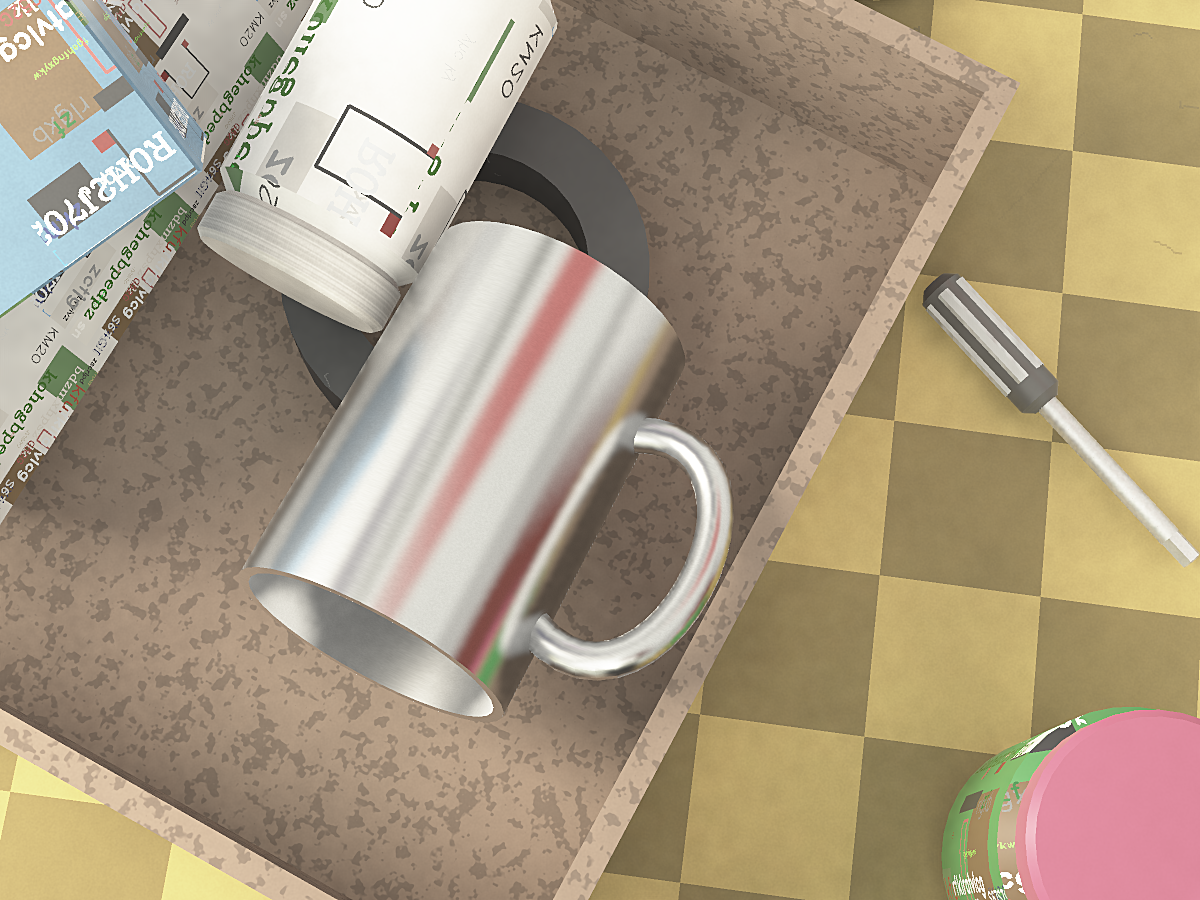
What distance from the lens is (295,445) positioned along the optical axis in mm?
587

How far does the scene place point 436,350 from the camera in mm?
489

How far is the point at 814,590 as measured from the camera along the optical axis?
58.4 centimetres

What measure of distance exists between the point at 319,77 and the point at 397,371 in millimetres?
91

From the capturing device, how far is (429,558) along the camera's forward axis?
18.31 inches

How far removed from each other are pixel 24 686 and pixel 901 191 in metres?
0.315

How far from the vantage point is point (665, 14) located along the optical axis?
600 mm

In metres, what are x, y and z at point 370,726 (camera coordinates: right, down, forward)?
(-0.069, 0.083, 0.566)

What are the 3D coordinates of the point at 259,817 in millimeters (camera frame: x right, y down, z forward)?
(-101, 108, 558)

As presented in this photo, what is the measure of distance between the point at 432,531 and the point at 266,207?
11.2cm

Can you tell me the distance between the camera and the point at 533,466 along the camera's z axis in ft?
1.577

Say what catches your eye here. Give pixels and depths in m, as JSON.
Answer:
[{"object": "mug", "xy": [487, 479], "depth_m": 0.474}]

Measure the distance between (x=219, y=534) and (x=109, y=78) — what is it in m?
0.166

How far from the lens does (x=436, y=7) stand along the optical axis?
521 mm

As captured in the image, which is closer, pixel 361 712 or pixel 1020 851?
pixel 1020 851

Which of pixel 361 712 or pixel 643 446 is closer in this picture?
pixel 643 446

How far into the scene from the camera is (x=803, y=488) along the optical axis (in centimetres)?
51.4

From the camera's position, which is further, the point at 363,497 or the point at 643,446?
the point at 643,446
